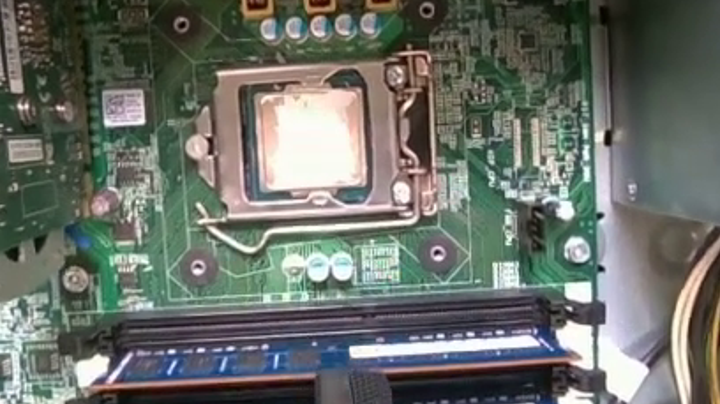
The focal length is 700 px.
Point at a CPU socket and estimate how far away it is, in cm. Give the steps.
Pixel: (322, 149)
Edges: (196, 165), (433, 142)
Apparent span = √((433 − 196)² + (165 − 142)²) = 238 px
Actual span ≈ 7.3 cm
Depth = focal length × actual span ÷ apparent span = 700 × 7.3 ÷ 238 = 21.5 cm
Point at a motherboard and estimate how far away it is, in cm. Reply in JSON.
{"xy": [228, 30], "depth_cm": 21.3}
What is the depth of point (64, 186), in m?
0.191
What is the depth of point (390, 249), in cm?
21.8
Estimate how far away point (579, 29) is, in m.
0.212
